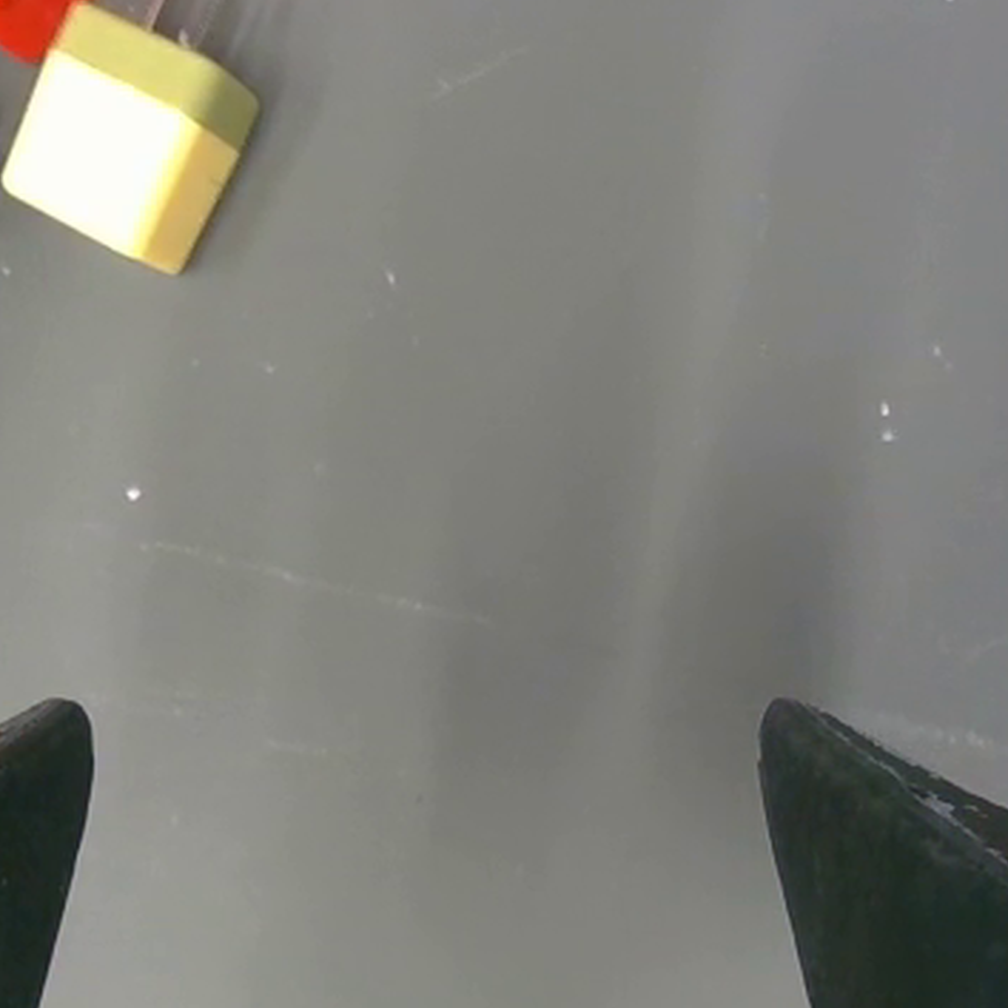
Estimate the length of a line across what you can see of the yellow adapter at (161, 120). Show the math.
Real size ≈ 4.5 cm
Opposite edges: (46, 63), (237, 158)
Size in the image = √((237 - 46)² + (158 - 63)²) = 213 px
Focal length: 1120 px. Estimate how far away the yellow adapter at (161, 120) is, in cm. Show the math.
Depth = focal length · real size / size in the image = 1120 · 4.5 / 213 = 23.7 cm
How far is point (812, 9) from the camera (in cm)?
22.8
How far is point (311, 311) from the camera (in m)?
0.257
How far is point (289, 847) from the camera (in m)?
0.259
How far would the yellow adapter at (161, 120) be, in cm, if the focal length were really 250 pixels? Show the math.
Depth = focal length · real size / size in the image = 250 · 4.5 / 213 = 5.3 cm
